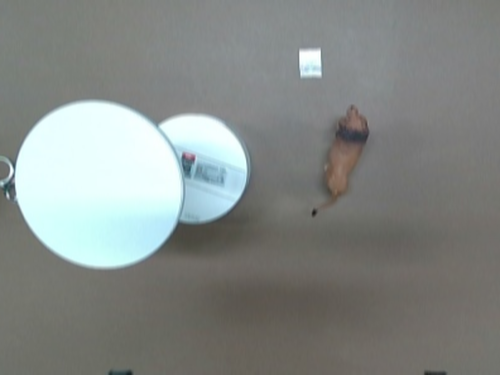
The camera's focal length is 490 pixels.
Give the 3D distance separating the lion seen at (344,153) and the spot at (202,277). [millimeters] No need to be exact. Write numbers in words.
Two hundred twenty-five millimetres.
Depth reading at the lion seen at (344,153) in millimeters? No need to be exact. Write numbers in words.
Five hundred one millimetres.
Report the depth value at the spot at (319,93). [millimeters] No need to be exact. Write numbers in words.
Five hundred forty-eight millimetres.
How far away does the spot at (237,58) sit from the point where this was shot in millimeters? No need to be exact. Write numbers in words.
Five hundred fifty-one millimetres.
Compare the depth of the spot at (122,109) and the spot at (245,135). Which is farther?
The spot at (245,135).
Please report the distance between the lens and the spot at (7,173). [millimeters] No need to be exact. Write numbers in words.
Five hundred ninety-two millimetres.
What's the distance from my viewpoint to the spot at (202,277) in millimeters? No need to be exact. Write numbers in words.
Five hundred eighty-seven millimetres.
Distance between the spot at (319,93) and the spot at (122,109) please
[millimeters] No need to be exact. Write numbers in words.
Two hundred sixty-seven millimetres.
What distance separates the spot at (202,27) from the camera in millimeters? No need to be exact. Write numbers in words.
Five hundred fifty millimetres.
